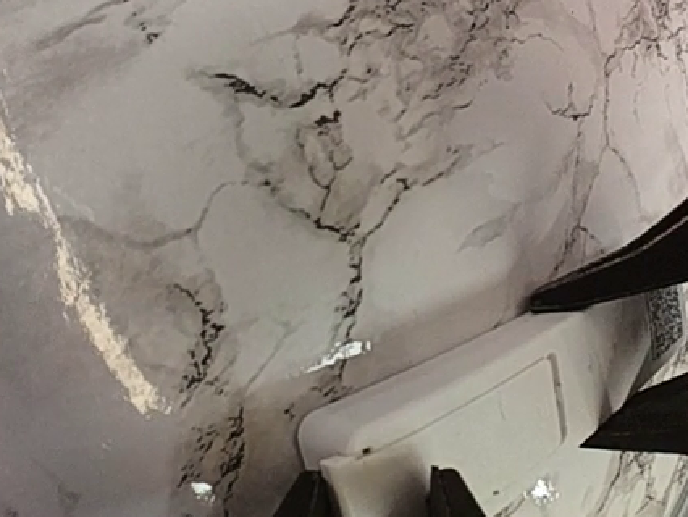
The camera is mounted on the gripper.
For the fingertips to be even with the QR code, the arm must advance 6.5 cm.
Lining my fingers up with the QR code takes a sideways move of 9.5 cm to the right.
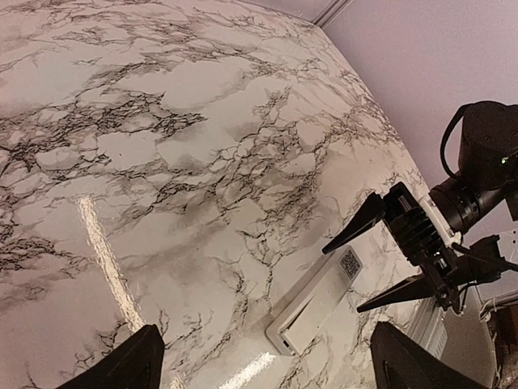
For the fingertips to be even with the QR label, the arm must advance 18.0 cm.
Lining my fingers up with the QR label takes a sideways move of 9.6 cm to the right.
